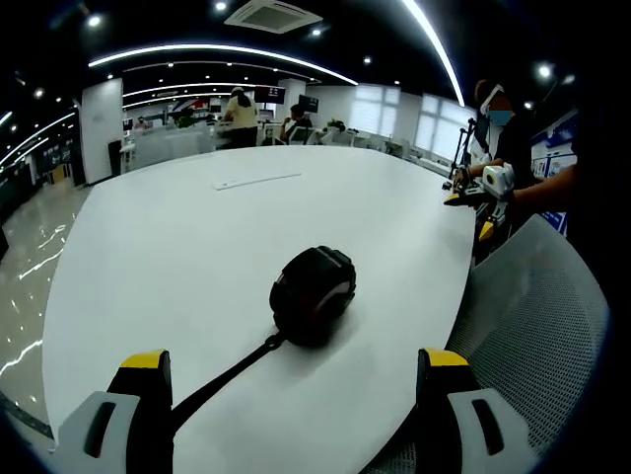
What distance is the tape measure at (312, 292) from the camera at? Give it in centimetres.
about 17.1 cm
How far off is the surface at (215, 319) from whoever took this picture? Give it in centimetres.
about 21.0 cm
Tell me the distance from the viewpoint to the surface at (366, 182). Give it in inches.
about 27.2 in
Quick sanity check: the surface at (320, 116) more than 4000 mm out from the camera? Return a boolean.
true
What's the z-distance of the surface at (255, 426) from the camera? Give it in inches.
about 5.0 in
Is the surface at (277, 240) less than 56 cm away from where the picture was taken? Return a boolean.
true
